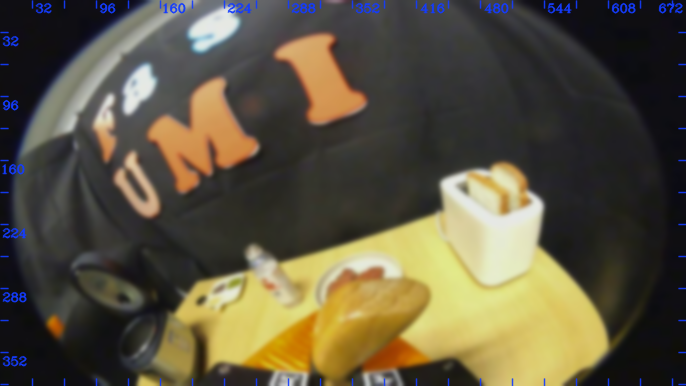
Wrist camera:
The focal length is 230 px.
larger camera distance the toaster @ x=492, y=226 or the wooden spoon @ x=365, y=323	The toaster.
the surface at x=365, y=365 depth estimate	7 centimeters.
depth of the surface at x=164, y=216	66 centimeters.
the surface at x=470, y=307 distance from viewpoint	28 centimeters.
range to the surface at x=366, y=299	7 centimeters.
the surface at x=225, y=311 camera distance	50 centimeters.
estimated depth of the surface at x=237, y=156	58 centimeters.
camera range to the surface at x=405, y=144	56 centimeters.
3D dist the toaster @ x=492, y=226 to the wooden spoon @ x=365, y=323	26 centimeters.
